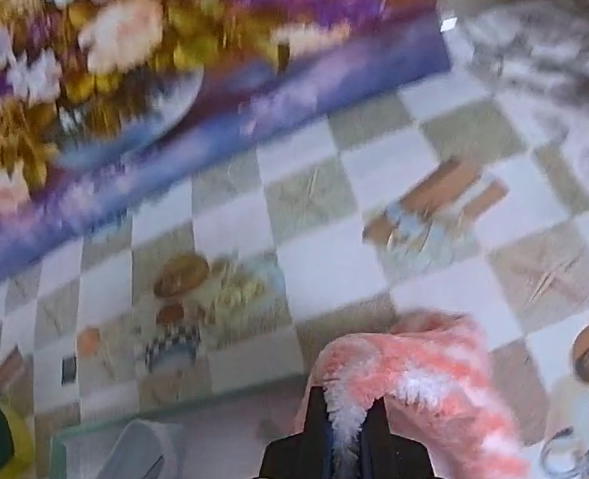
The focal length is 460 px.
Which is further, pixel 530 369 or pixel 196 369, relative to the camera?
pixel 196 369

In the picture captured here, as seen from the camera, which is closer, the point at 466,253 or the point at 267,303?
the point at 466,253

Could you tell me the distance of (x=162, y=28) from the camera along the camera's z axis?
33.4 cm

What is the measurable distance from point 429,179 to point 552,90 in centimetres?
13.9

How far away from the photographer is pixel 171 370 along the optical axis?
32.0 centimetres

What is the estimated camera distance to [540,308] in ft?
0.806

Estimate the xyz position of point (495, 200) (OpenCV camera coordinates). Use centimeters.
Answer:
(13.6, -2.8, 29.2)

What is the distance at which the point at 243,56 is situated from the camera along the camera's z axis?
13.99 inches

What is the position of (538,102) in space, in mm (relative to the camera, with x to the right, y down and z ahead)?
(191, -113, 320)

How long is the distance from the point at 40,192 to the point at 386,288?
1.131ft

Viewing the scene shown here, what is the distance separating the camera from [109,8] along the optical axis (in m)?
0.318

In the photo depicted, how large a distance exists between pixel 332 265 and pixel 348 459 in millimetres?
221

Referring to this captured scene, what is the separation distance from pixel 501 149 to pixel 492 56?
0.377 feet

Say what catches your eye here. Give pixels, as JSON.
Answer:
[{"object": "pink-and-white striped fluffy cloth", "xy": [444, 388]}]

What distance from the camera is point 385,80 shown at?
0.375 m

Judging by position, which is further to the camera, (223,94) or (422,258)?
(223,94)

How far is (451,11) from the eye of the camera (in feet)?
1.355

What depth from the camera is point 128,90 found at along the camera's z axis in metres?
0.362
